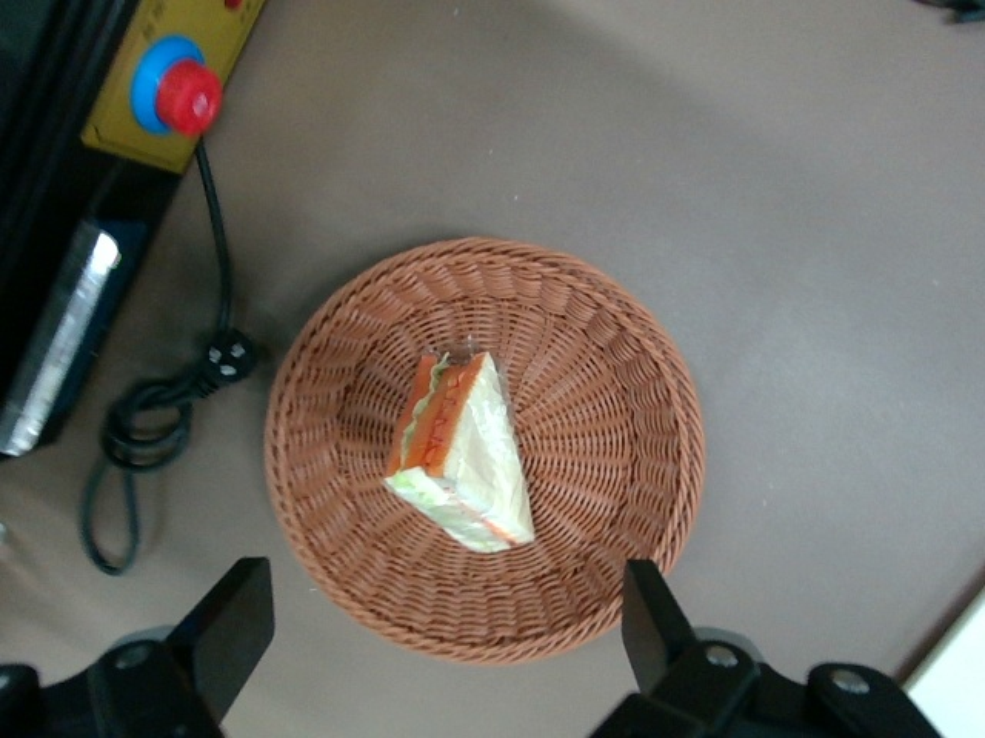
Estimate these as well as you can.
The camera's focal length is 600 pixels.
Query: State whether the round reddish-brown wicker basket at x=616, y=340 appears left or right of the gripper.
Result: Right.
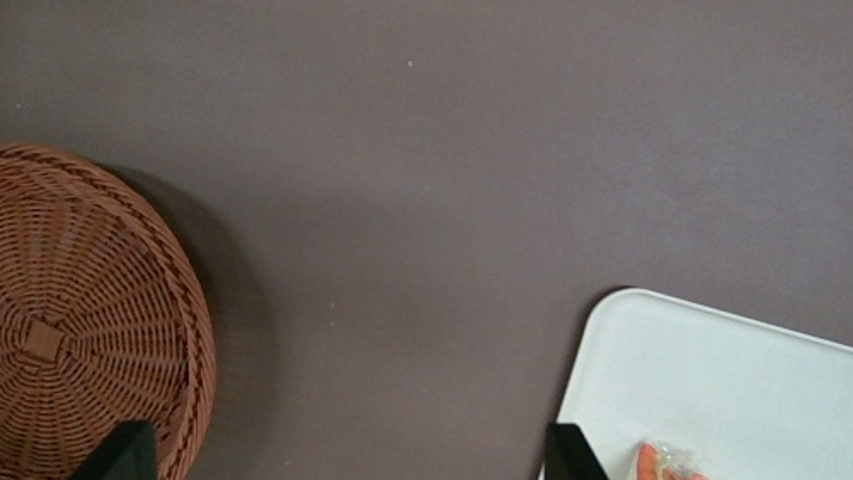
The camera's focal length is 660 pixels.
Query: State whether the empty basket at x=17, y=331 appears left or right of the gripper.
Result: Left.
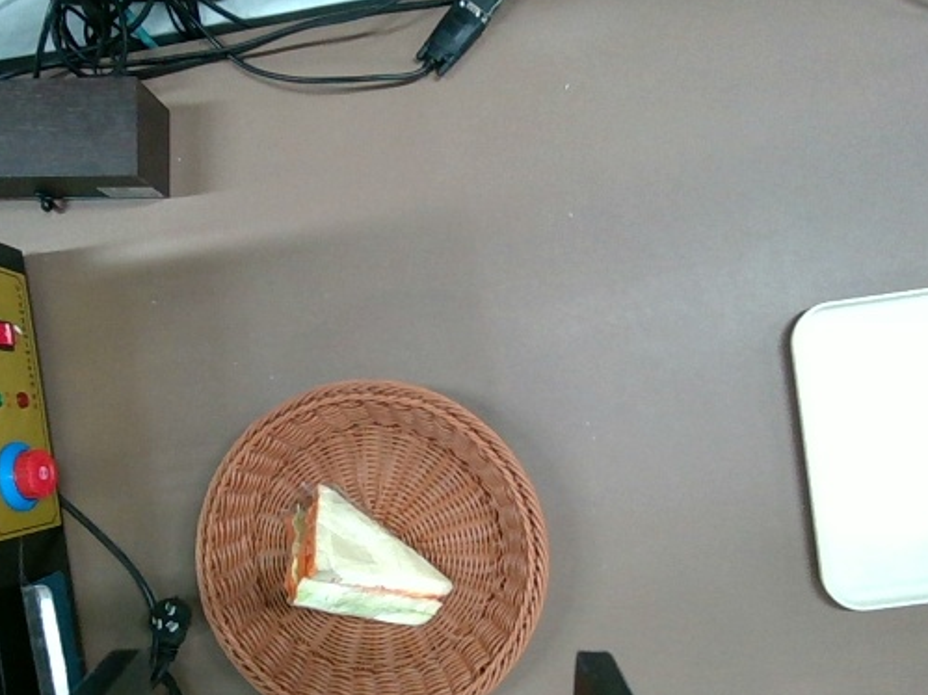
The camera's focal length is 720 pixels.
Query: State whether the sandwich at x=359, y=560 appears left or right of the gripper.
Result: Left.
